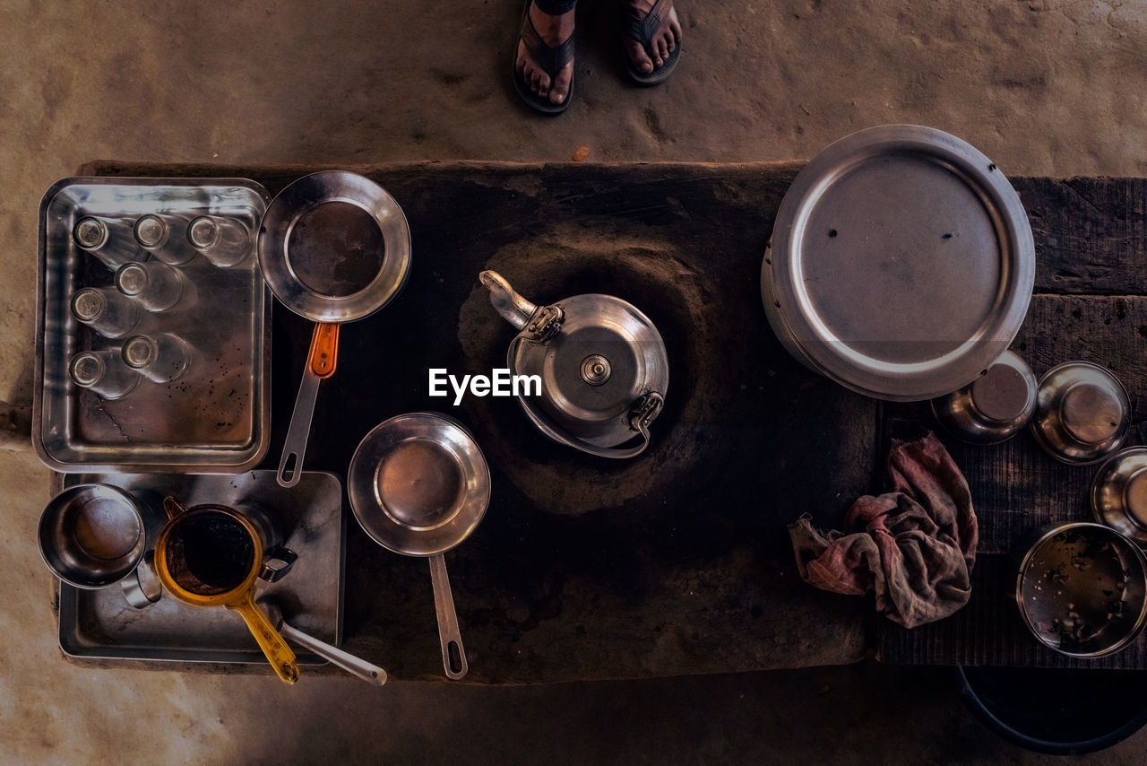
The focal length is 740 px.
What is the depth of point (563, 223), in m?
1.030
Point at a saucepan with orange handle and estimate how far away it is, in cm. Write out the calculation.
Position in the image: (331, 274)
Edge pixels: (291, 484), (349, 172)
Size in the image = sqrt((349 - 291)^2 + (484 - 172)^2) = 317 px
Real size ≈ 41.7 cm
Depth = focal length * real size / size in the image = 740 * 41.7 / 317 = 97.3 cm
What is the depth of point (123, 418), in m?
1.021
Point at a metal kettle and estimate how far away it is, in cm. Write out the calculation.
Position in the image: (585, 368)
Edge pixels: (491, 271), (647, 446)
Size in the image = sqrt((647 - 491)^2 + (446 - 271)^2) = 234 px
Real size ≈ 28.4 cm
Depth = focal length * real size / size in the image = 740 * 28.4 / 234 = 89.8 cm
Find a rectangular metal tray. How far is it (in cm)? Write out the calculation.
Position in the image: (207, 322)
Edge pixels: (140, 179), (165, 471)
Size in the image = sqrt((165 - 140)^2 + (471 - 179)^2) = 293 px
Real size ≈ 40.1 cm
Depth = focal length * real size / size in the image = 740 * 40.1 / 293 = 101.3 cm
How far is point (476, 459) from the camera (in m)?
0.978
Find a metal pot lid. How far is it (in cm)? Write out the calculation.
Position in the image: (900, 263)
Edge pixels: (847, 385), (954, 137)
Size in the image = sqrt((954 - 847)^2 + (385 - 137)^2) = 270 px
Real size ≈ 30.9 cm
Depth = focal length * real size / size in the image = 740 * 30.9 / 270 = 84.7 cm
